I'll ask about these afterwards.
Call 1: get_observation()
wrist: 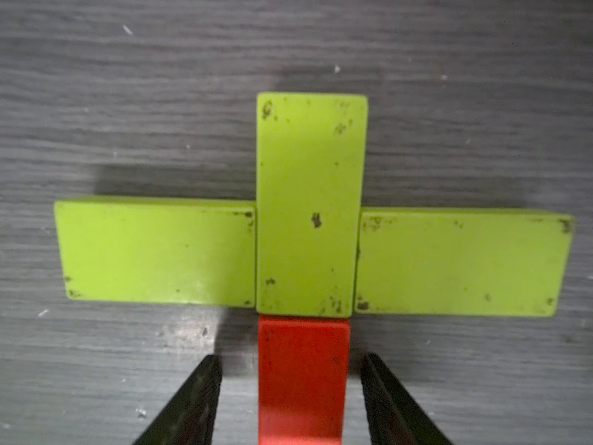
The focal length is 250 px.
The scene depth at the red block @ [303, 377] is 0.077 m.
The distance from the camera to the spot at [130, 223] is 0.071 m.
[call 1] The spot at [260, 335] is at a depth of 0.075 m.
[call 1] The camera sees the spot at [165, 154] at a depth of 0.080 m.
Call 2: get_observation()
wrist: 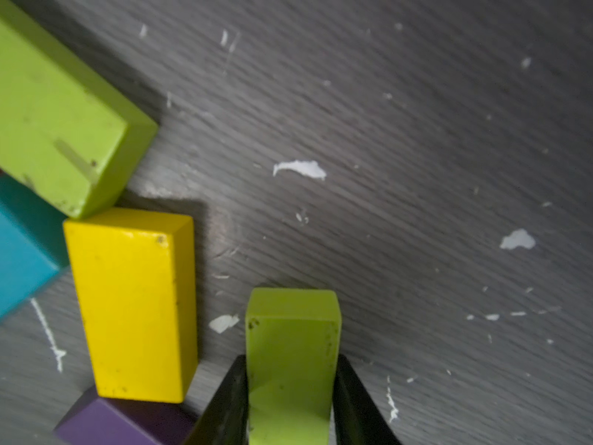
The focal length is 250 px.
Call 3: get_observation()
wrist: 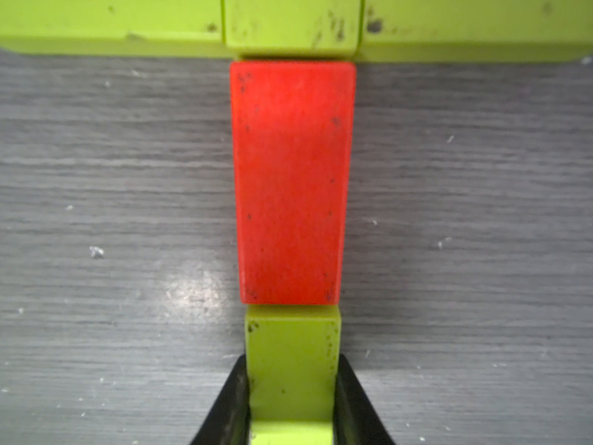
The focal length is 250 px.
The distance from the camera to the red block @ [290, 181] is 0.061 m.
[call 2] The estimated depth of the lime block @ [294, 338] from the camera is 0.077 m.
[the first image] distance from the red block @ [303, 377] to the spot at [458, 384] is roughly 0.061 m
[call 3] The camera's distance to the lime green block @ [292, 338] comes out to 0.071 m.
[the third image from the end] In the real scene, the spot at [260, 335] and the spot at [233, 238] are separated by 0.029 m, point to point.
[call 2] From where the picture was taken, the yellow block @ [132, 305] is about 0.073 m away.
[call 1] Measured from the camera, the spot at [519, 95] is 0.073 m away.
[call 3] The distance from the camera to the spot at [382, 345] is 0.092 m.
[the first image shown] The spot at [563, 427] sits 0.094 m from the camera.
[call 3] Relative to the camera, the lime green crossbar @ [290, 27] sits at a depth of 0.055 m.
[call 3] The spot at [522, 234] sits 0.080 m from the camera.
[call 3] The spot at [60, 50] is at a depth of 0.063 m.
